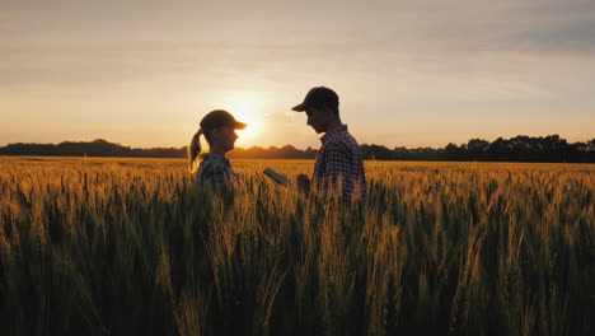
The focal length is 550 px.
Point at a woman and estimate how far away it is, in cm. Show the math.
Position in the image: (218, 149)
Opposite edges: (210, 185), (220, 110)
Size in the image = √((220 - 210)² + (185 - 110)²) = 76 px
Real size ≈ 44.5 cm
Depth = focal length × real size / size in the image = 550 × 44.5 / 76 = 322.0 cm
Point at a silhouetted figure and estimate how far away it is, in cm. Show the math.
Position in the image: (332, 149)
Opposite edges: (318, 87), (345, 199)
Size in the image = √((345 - 318)² + (199 - 87)²) = 115 px
Real size ≈ 60.4 cm
Depth = focal length × real size / size in the image = 550 × 60.4 / 115 = 288.9 cm
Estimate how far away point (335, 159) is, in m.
2.842
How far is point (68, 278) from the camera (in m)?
1.486
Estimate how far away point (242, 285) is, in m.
1.457
